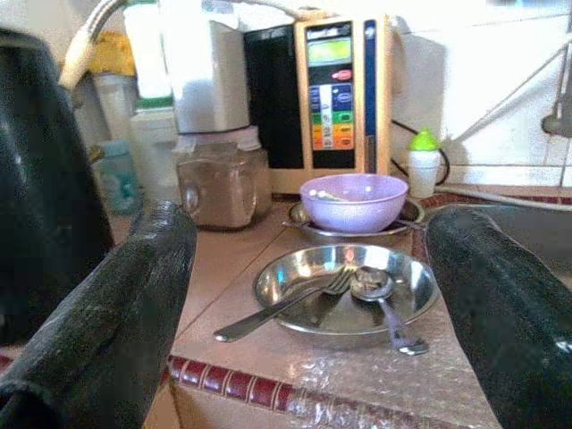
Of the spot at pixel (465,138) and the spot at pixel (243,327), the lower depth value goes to the spot at pixel (243,327).
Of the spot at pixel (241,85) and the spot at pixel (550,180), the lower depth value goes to the spot at pixel (241,85).
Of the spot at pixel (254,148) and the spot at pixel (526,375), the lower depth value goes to the spot at pixel (526,375).
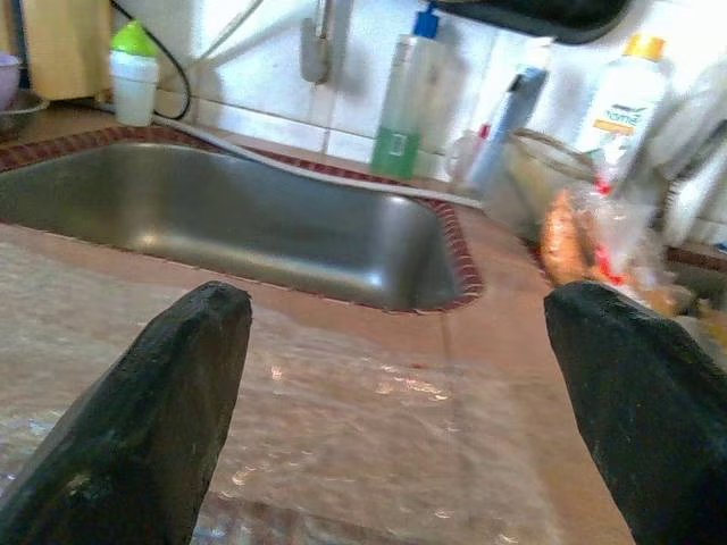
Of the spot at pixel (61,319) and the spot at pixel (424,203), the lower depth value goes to the spot at pixel (61,319).
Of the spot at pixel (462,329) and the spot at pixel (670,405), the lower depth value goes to the spot at pixel (670,405).
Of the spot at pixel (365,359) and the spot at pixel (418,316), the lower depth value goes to the spot at pixel (365,359).
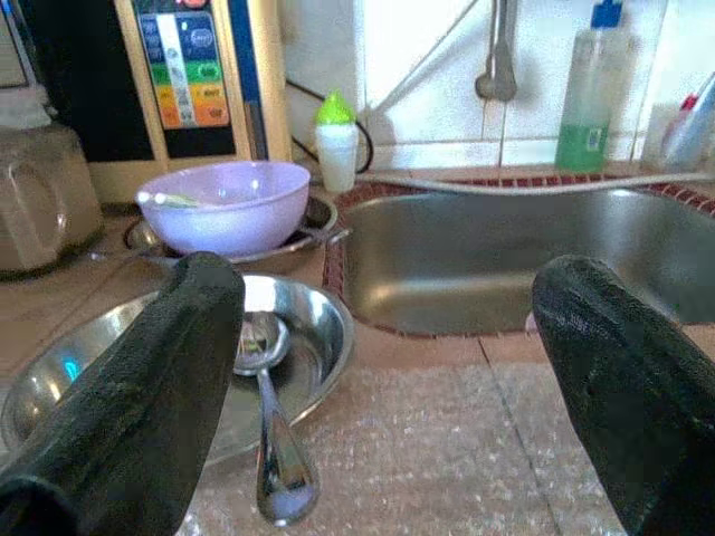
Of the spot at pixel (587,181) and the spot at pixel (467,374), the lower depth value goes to the spot at pixel (467,374).
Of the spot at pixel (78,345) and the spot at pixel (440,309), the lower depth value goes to the spot at pixel (78,345).
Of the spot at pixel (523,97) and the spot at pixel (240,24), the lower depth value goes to the spot at pixel (240,24).
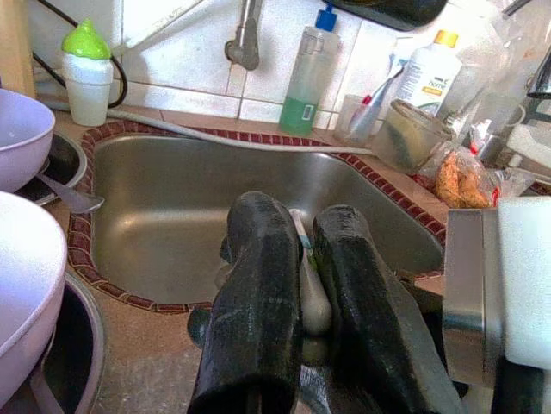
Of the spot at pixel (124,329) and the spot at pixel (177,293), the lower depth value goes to the spot at pixel (124,329).
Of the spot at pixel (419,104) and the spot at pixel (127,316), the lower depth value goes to the spot at pixel (127,316).
